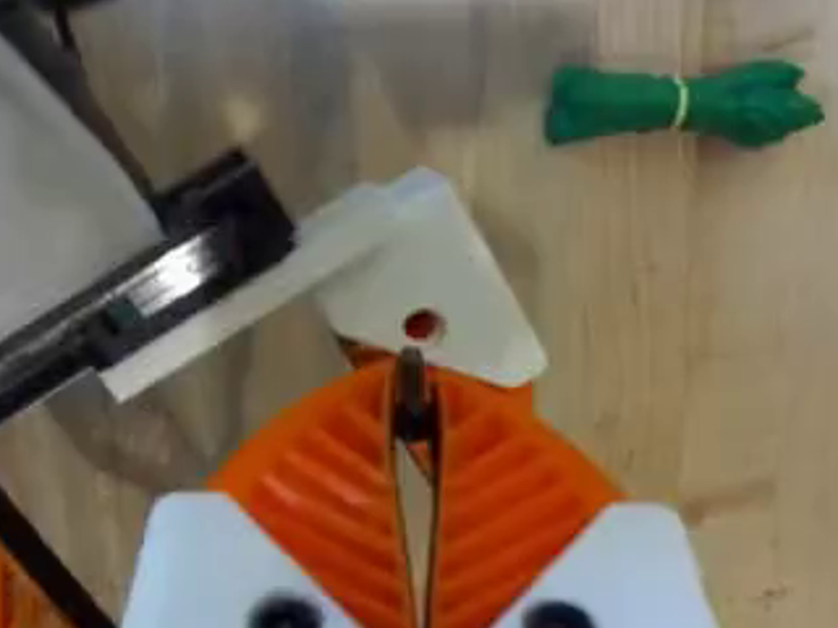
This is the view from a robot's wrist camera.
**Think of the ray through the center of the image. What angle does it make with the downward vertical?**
16°

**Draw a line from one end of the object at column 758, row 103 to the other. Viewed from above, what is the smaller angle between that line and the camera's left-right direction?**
0°

